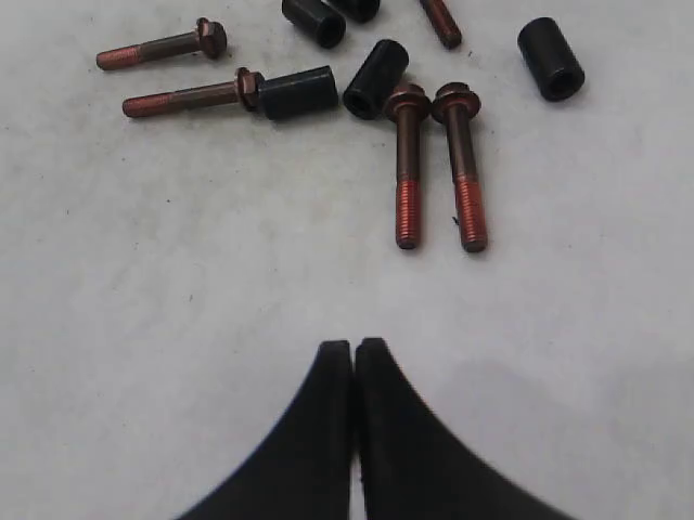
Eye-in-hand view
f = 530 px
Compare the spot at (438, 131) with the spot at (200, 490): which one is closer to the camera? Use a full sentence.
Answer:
Of the spot at (438, 131) and the spot at (200, 490), the lower depth value goes to the spot at (200, 490).
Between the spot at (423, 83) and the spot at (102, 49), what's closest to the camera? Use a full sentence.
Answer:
Depth-wise, of the spot at (423, 83) and the spot at (102, 49), the nearer is the spot at (423, 83).
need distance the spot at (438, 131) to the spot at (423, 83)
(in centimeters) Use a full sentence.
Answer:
The actual distance between the spot at (438, 131) and the spot at (423, 83) is close to 3.0 cm.
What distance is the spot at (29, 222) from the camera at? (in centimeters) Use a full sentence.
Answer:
In this image, the depth of the spot at (29, 222) is roughly 23.2 cm.
